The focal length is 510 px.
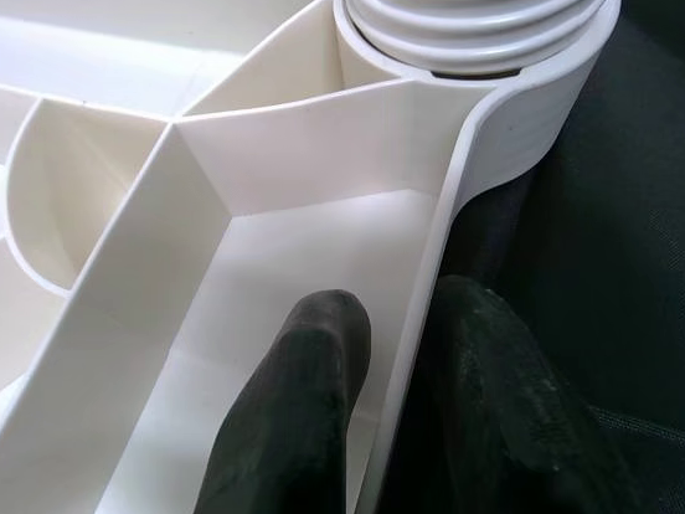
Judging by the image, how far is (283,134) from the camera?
12.0cm

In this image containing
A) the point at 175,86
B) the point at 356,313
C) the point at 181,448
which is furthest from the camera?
the point at 175,86

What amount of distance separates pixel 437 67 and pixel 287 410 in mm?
72

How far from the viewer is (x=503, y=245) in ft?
0.384

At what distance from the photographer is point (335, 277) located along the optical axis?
12.9 cm

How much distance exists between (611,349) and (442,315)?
4.7cm

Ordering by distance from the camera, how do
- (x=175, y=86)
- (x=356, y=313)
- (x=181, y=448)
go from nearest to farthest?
(x=356, y=313) < (x=181, y=448) < (x=175, y=86)

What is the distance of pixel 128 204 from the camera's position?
114 mm

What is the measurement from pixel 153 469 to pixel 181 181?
6.9 cm

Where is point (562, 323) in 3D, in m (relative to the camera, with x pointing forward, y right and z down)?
(0.106, 0.047, 0.014)

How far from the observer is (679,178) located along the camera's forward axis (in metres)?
0.118

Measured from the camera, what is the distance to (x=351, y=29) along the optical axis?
0.355ft

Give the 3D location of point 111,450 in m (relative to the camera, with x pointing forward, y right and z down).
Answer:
(0.114, -0.053, 0.044)

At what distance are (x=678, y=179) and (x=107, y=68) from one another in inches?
7.38

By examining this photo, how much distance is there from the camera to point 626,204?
0.384 feet

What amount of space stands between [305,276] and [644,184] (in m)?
0.085

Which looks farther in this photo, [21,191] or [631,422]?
[21,191]

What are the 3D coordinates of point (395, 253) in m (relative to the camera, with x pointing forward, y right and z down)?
(0.128, 0.013, -0.001)

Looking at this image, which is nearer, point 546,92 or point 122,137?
point 546,92

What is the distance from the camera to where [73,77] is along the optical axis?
189 millimetres

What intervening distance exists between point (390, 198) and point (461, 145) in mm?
44

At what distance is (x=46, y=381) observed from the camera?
0.098 metres

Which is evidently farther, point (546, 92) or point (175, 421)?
point (175, 421)
